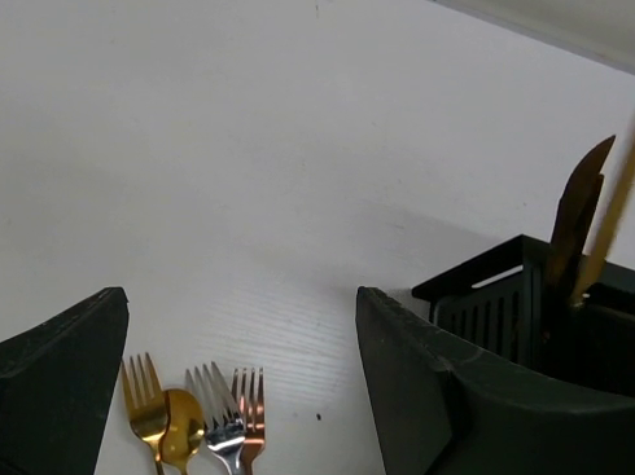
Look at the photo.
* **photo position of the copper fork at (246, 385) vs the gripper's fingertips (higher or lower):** lower
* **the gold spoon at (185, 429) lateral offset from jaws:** left 1.6 inches
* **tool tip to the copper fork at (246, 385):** 8.6 inches
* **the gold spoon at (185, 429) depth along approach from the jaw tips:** 1.2 inches
